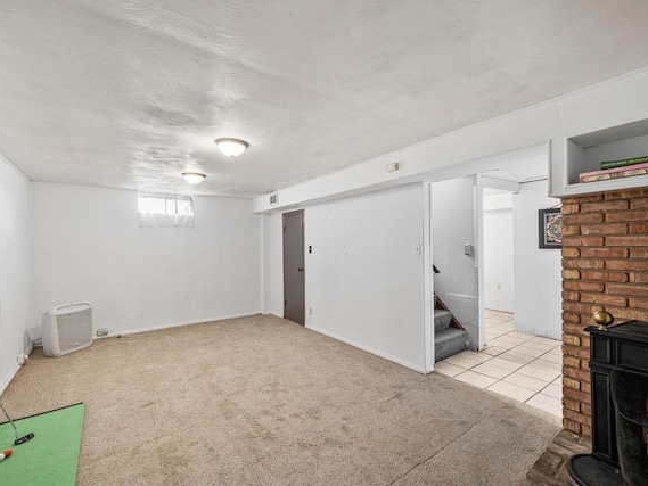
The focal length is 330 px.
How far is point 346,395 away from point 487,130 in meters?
2.60

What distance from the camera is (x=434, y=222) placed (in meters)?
4.85

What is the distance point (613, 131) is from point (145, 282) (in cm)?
614

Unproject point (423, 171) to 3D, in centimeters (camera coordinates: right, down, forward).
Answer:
(94, -68, 311)

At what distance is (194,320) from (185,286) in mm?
653

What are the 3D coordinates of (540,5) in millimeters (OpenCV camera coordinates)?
(876, -964, 1317)

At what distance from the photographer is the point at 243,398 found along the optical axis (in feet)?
9.94

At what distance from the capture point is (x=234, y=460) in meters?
2.17

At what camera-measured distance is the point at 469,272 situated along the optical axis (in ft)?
14.4

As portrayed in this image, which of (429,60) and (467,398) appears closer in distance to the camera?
(429,60)

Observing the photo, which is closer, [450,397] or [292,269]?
[450,397]

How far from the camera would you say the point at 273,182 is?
4.98 metres

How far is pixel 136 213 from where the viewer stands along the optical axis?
5.48 meters

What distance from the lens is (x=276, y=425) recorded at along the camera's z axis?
2.58 m

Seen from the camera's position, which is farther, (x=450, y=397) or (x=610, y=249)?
(x=450, y=397)

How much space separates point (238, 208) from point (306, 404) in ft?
14.7

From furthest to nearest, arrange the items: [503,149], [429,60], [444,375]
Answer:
[444,375] → [503,149] → [429,60]

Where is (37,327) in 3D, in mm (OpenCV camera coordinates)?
(-4117, 1210, 4700)

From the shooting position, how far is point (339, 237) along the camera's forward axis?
487 centimetres

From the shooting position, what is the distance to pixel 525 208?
4.88 metres

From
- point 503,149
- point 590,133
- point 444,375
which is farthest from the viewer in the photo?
point 444,375

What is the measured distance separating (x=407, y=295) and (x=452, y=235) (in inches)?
54.7

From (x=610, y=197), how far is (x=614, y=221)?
16 centimetres
